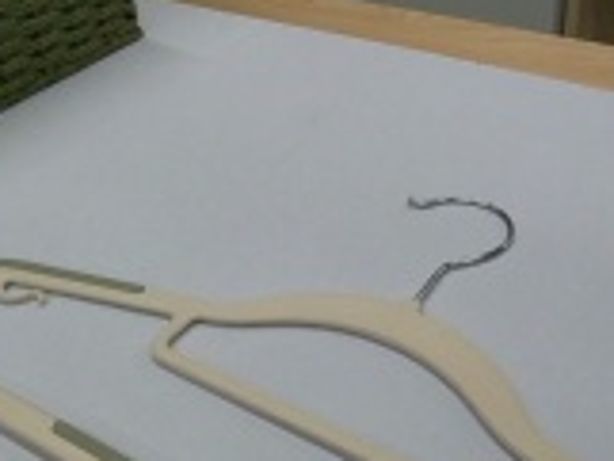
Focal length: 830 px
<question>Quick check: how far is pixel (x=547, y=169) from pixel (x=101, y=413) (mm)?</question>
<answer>~232 millimetres</answer>
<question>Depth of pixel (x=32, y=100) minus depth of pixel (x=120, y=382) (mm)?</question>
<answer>~203 millimetres</answer>
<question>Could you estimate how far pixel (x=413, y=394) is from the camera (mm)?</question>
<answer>~289 millimetres</answer>
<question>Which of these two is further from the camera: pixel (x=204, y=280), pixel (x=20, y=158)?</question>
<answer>pixel (x=20, y=158)</answer>
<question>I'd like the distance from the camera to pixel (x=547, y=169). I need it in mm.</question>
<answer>~395 millimetres</answer>
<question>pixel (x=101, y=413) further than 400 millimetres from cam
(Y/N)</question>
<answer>N</answer>
